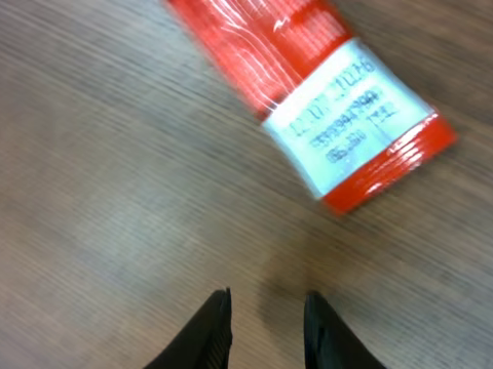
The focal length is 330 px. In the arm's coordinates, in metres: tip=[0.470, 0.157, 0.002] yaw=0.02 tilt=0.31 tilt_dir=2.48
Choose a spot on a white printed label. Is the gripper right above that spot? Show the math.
White printed label: at (344, 122)
Where the gripper would land: (274, 287)
Gap right in the image ≈ 0.018 m
Gap up in the image ≈ 0.052 m
Image right, in the arm's axes = (cos(yaw), sin(yaw)) = (cos(0.02), sin(0.02)) = (1.000, 0.020)
Image up, in the arm's axes = (-sin(yaw), cos(yaw)) = (-0.020, 1.000)
Move = gap right * image right + gap up * image up = 0.018 * (1.000, 0.020) + 0.052 * (-0.020, 1.000) = (0.017, 0.052) m
Goal = tip + move = (0.470, 0.157) + (0.017, 0.052) = (0.487, 0.209) m
Length of the move = sqrt(0.017^2 + 0.052^2) = 0.055 m
Lined up (within 0.02 m)? 0.055 >= 0.02, so no
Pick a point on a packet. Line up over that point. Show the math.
Packet: at (280, 51)
Where the gripper would land: (274, 287)
Gap right in the image ≈ 0.002 m
Gap up in the image ≈ 0.068 m
Image right, in the arm's axes = (cos(yaw), sin(yaw)) = (cos(0.02), sin(0.02)) = (1.000, 0.020)
Image up, in the arm's axes = (-sin(yaw), cos(yaw)) = (-0.020, 1.000)
Move = gap right * image right + gap up * image up = 0.002 * (1.000, 0.020) + 0.068 * (-0.020, 1.000) = (0.001, 0.068) m
Goal = tip + move = (0.470, 0.157) + (0.001, 0.068) = (0.471, 0.225) m
Length of the move = sqrt(0.001^2 + 0.068^2) = 0.068 m
Lined up to begin with (within 0.02 m)? 0.068 >= 0.02, so no
